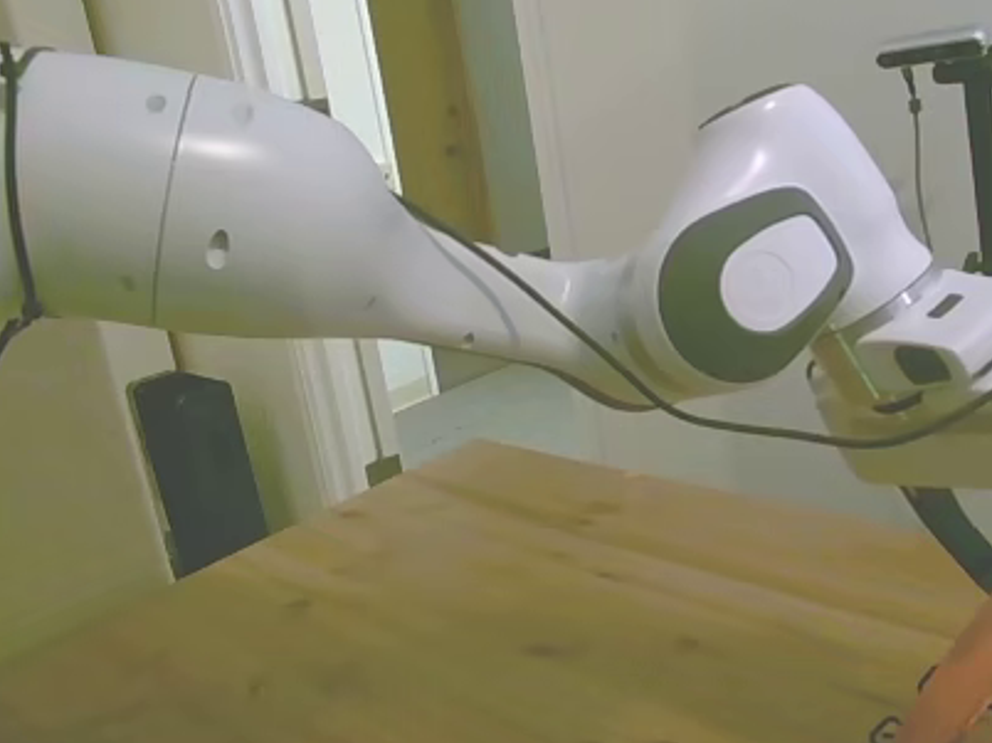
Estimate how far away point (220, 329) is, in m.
0.403
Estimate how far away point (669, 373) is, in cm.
48.6
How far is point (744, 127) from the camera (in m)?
0.498
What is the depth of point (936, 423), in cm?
54.0
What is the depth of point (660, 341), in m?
0.469
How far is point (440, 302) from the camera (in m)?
0.514
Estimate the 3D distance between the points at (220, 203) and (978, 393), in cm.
35.8
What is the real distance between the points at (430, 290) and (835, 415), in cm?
27.4
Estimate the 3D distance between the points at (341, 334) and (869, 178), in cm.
28.3
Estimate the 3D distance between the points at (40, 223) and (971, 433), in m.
0.443
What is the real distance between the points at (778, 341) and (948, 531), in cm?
23.0
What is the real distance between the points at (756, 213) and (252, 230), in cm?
22.9
